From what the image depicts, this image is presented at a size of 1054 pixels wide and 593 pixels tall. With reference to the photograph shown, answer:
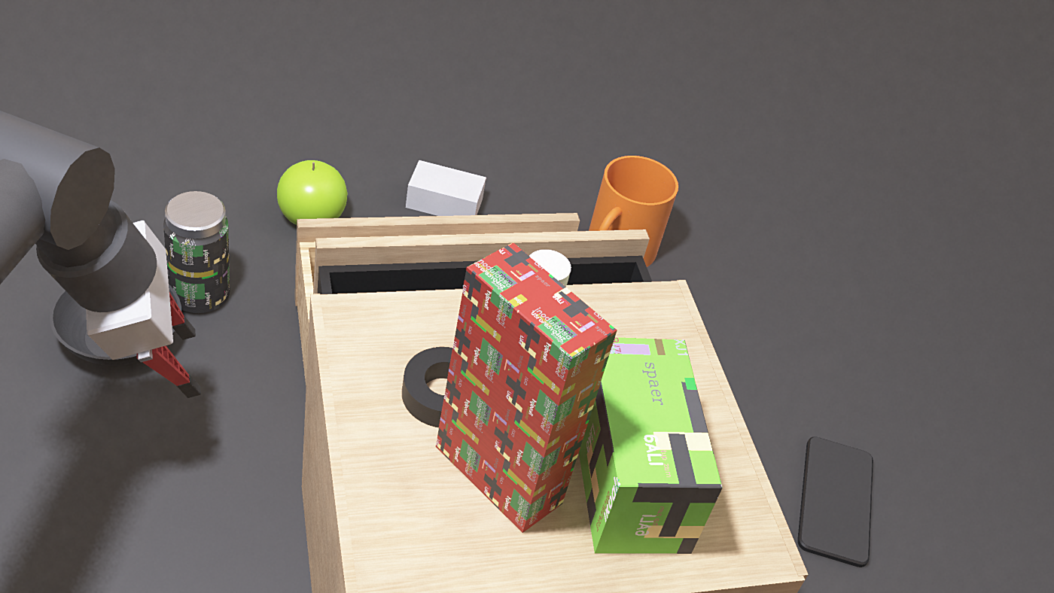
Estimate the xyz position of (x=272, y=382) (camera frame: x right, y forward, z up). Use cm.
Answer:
(-25.5, 118.6, -8.6)

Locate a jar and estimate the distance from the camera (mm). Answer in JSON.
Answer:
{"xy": [197, 250], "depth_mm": 1165}

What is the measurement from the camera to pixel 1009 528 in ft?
3.96

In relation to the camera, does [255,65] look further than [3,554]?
Yes

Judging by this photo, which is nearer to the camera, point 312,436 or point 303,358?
point 312,436

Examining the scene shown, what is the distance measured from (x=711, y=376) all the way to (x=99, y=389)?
1.962 feet

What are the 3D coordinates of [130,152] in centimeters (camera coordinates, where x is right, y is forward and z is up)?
(-46.5, 139.1, 16.9)

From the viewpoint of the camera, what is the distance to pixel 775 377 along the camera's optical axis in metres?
1.30

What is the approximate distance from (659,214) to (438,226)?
0.877 feet

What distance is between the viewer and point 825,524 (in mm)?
1162

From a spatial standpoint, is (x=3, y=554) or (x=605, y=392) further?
(x=3, y=554)

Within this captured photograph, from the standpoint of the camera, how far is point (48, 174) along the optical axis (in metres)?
0.77

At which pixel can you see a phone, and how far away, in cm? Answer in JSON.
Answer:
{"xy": [836, 502], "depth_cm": 118.4}

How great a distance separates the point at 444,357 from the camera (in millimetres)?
877

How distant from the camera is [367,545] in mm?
777

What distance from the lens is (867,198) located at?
1.56 metres

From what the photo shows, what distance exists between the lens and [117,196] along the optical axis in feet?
4.39

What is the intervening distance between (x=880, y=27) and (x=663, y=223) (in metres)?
0.75

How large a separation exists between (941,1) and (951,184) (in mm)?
506
